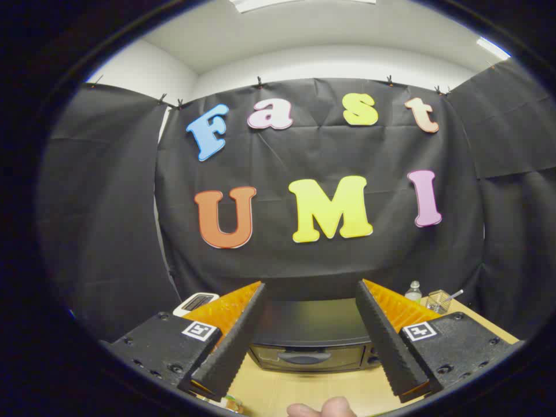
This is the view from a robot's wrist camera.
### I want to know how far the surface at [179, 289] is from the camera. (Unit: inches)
That's 32.4 inches.

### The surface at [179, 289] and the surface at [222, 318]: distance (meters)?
It comes to 1.004 meters.

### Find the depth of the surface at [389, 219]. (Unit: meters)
The surface at [389, 219] sits about 0.713 meters away.

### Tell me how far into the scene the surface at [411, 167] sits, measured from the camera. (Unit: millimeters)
I'd say 729 millimeters.

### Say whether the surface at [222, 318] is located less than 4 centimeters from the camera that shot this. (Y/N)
N

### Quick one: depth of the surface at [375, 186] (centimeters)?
75.0 centimeters from the camera.

